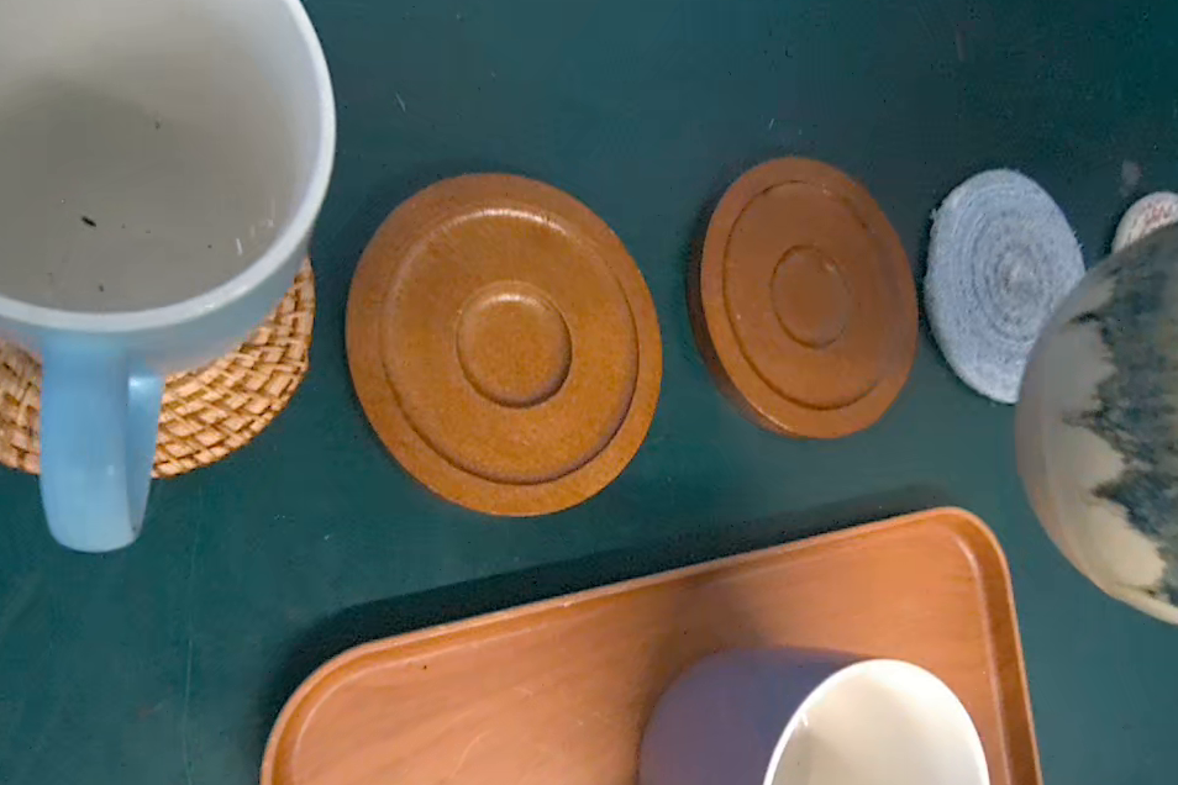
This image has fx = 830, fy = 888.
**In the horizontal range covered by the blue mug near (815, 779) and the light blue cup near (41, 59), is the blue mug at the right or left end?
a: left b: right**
b

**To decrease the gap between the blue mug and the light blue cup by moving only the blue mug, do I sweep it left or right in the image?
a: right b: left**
b

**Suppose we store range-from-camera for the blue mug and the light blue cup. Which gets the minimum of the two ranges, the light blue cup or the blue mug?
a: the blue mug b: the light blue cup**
b

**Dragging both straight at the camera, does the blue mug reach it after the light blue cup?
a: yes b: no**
a

